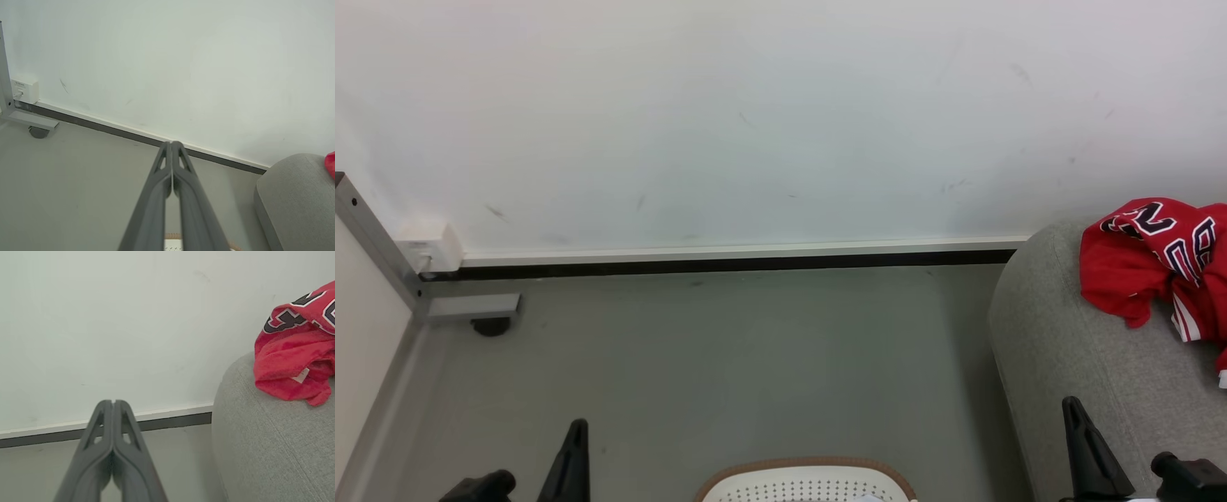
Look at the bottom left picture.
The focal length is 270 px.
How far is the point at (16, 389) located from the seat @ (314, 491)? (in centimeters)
About 75.2cm, straight-line.
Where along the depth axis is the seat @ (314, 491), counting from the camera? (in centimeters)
Maybe 26.7cm.
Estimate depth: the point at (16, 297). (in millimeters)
620mm.
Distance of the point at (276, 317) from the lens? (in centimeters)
Maybe 37.9cm.
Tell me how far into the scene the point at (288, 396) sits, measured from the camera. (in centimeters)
About 36.0cm.
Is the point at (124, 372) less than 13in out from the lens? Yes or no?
no
